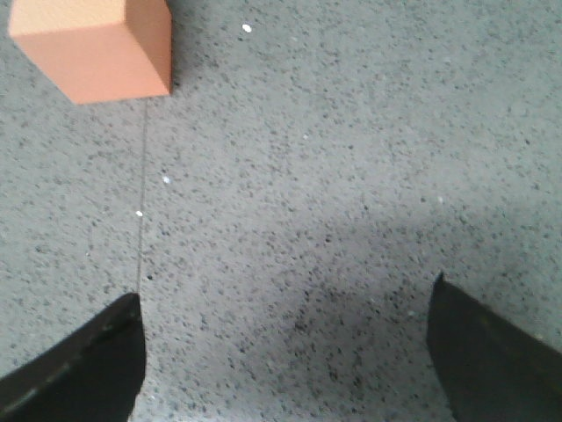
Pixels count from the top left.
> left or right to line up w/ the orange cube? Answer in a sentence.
To reach the orange cube, the hand has to go left.
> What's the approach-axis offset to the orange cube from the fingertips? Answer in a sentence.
In the pointing direction, the distance still to close between the jaws and the orange cube is 14.1 cm.
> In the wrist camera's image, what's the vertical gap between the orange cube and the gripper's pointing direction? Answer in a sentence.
According to the wrist camera, the orange cube sits relative to the claw's center line at 6.4 cm up.
